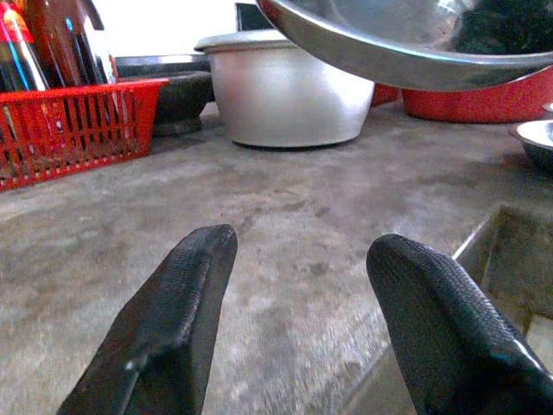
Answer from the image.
How far does the camera sit from the stone at pixel <285, 234>? In inches, please. Reply in plain English.
Answer: The depth of the stone at pixel <285, 234> is 8.9 inches.
Please compare point <194, 372> and point <41, 139> and say which is nearer to the camera. Reply in plain English.
Answer: For point <194, 372> versus point <41, 139>, closer to the camera is point <194, 372>.
Find the distance between point <138, 165> and the camera. In inches, please. Reply in plain English.
Answer: Point <138, 165> appears at a camera distance of 15.0 inches.
